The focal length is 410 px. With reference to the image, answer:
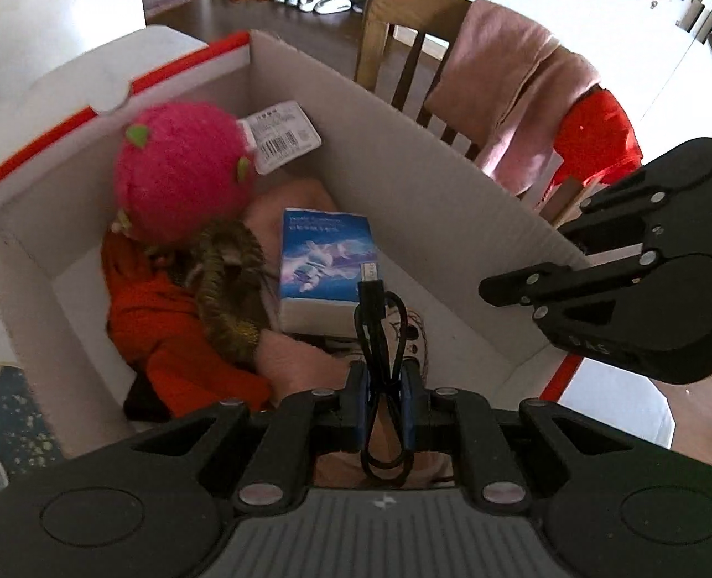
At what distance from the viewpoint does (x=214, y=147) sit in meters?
0.21

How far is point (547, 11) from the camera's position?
124.9cm

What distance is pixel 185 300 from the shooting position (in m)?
0.20

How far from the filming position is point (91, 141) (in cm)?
20.1

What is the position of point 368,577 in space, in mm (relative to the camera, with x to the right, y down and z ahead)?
(1, 37, 43)

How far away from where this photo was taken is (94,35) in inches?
34.19

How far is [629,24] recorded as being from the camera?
105.6cm

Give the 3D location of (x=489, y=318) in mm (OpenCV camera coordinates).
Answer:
(83, 19, 249)

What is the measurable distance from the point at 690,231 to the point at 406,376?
0.11 metres

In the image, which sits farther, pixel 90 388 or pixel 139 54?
pixel 139 54

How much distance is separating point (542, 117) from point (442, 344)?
0.41 metres

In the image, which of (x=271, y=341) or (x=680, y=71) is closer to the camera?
(x=271, y=341)

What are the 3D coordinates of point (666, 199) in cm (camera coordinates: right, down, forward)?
(12.6, -3.6, 13.2)

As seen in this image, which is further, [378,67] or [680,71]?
[680,71]

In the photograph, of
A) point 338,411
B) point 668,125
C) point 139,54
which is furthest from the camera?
point 668,125

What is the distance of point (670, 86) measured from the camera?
1.10 metres

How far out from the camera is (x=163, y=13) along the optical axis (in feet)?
5.94

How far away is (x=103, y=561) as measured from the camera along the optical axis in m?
0.04

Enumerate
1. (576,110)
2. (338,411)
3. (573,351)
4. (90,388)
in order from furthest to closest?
(576,110), (90,388), (573,351), (338,411)

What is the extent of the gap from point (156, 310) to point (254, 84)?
17.9cm

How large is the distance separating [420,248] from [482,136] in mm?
428

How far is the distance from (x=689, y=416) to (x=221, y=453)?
1.59m
